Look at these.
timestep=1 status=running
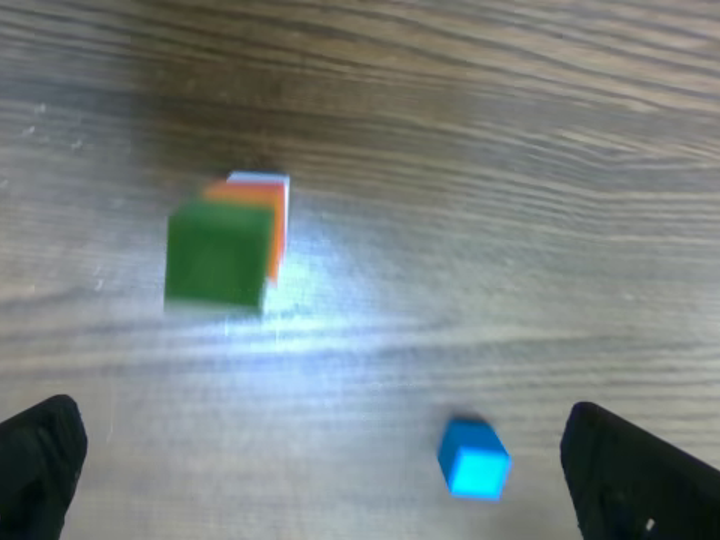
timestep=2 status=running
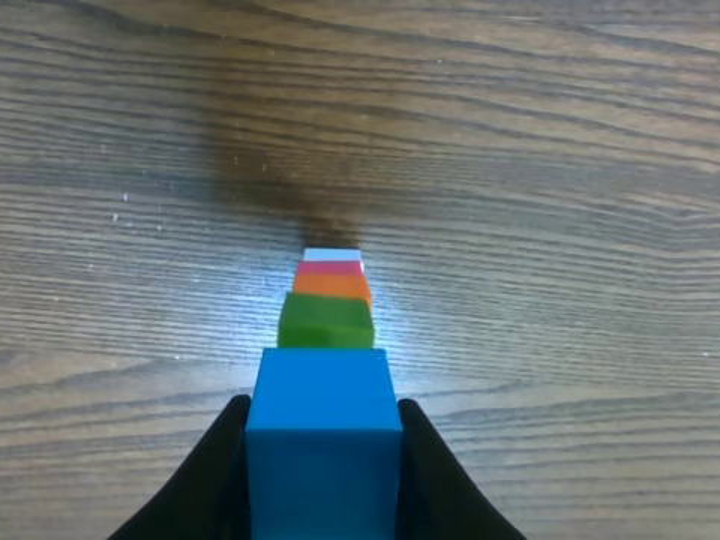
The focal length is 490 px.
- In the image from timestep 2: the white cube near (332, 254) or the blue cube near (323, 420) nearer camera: The blue cube.
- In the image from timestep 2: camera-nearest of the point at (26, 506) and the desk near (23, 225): The desk near (23, 225).
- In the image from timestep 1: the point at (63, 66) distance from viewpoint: 19.4 centimetres.
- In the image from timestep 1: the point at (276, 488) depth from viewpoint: 26.8 centimetres.
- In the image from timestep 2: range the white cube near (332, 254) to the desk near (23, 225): 14.6 centimetres.
